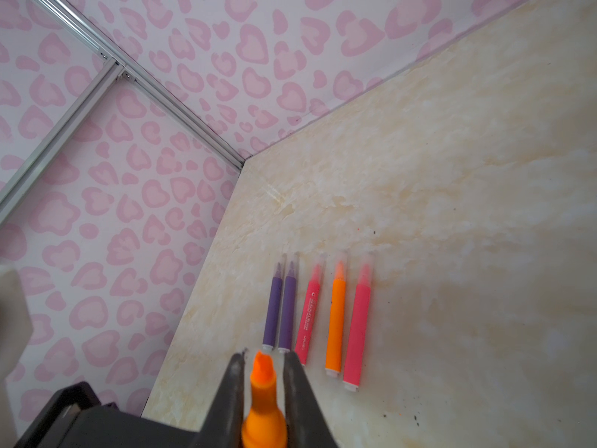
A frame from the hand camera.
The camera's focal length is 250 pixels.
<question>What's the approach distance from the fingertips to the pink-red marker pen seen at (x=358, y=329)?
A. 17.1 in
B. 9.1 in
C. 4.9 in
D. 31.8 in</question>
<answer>C</answer>
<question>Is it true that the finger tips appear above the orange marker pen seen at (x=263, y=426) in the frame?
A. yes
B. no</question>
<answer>A</answer>
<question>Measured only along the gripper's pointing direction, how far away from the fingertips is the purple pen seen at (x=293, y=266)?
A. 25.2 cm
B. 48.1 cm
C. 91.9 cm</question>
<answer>A</answer>
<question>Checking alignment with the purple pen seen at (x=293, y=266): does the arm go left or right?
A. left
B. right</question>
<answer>B</answer>
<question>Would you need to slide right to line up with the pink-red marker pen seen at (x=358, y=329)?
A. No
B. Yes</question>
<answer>B</answer>
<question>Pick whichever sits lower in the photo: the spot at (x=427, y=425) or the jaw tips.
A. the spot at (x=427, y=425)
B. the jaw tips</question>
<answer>A</answer>
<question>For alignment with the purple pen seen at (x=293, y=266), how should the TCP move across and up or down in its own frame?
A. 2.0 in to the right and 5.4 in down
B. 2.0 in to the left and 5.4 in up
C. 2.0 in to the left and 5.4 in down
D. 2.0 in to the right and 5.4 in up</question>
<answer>A</answer>
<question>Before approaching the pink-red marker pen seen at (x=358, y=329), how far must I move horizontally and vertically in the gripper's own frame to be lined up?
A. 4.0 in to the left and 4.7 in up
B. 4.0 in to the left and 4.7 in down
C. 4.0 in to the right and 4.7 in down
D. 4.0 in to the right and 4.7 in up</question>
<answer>C</answer>
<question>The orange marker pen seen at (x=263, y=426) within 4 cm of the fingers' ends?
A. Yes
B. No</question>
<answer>A</answer>
